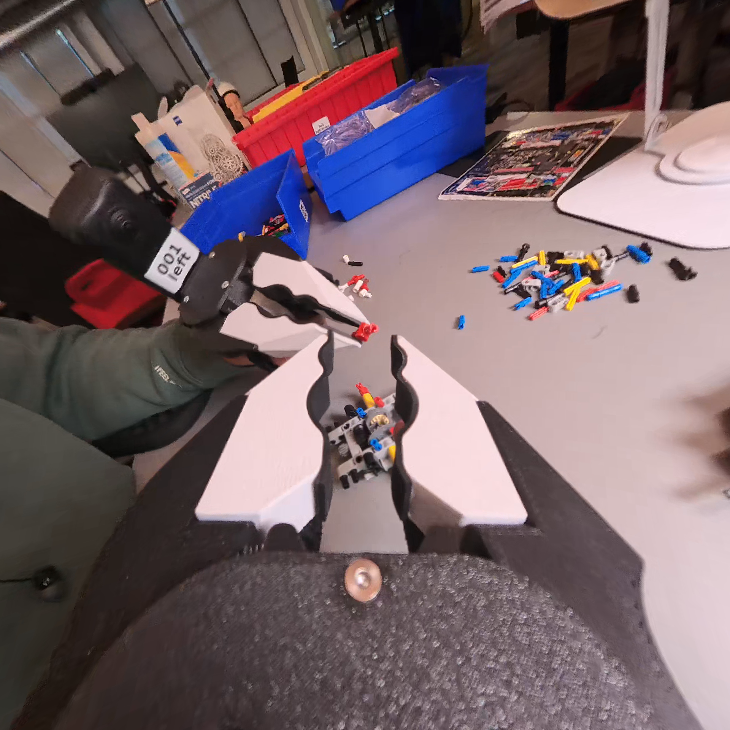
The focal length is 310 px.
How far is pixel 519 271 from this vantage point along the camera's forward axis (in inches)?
11.51

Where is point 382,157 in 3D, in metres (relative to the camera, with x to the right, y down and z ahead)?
(0.027, -0.325, 0.479)

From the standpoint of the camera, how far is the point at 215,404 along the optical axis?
1.163 ft

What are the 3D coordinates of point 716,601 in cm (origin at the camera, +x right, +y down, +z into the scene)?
(14.8, 10.0, 12.9)

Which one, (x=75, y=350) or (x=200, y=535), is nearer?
(x=200, y=535)

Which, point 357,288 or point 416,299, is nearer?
point 416,299

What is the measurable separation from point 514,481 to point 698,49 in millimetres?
2038

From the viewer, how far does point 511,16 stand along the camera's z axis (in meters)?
3.863

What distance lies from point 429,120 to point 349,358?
15.98 inches

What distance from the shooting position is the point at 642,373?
0.197 meters

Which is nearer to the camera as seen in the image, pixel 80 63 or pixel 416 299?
pixel 416 299

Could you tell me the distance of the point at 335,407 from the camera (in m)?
0.280

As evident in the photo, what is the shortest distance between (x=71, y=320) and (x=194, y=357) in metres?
1.021

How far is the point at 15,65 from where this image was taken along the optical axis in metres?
4.220

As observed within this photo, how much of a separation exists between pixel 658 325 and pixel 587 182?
0.220 meters

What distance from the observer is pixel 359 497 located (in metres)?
0.218

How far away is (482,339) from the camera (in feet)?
0.865

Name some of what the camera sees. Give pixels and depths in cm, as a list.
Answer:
- worktop [513, 375]: 23.0 cm
- grey gear assembly [367, 430]: 23.1 cm
